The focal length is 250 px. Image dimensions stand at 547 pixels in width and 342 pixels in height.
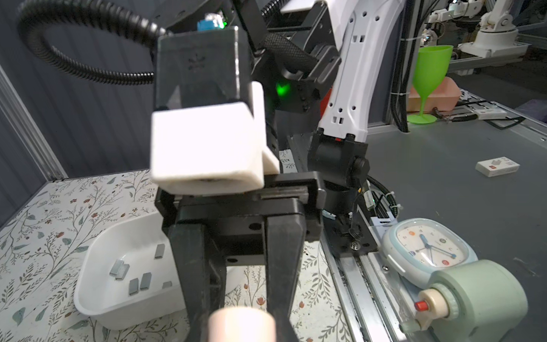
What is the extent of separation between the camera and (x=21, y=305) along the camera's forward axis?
36.5 centimetres

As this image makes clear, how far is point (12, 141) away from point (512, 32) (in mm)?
1648

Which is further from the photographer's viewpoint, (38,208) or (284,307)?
(38,208)

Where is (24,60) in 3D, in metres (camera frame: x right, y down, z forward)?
(-0.621, -0.258, 0.563)

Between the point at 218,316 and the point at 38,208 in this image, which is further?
the point at 38,208

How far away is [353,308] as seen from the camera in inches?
14.28

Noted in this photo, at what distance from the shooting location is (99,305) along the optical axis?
0.339 meters

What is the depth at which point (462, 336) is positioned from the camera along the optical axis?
0.286 m

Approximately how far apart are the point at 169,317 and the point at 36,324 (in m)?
0.214

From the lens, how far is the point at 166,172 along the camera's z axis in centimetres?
7.1

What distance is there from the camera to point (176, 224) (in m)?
0.137

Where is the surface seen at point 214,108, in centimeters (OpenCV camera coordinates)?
(-1.7, -1.6, 6.9)

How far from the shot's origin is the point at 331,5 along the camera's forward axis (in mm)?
241

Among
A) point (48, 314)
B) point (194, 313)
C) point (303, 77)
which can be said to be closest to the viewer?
point (194, 313)

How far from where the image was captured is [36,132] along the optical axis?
0.647 metres

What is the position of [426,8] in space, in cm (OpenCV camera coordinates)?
(33.4, -33.6, 62.9)

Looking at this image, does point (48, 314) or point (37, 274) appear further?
point (37, 274)

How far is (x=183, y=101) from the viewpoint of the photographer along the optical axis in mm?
70

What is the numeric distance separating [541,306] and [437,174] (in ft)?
0.865

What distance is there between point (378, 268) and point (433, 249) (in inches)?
3.02

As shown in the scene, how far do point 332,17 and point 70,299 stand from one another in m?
0.521

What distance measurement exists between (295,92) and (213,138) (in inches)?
6.33

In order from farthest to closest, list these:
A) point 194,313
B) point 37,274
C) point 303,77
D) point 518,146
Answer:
point 518,146 > point 37,274 > point 303,77 > point 194,313
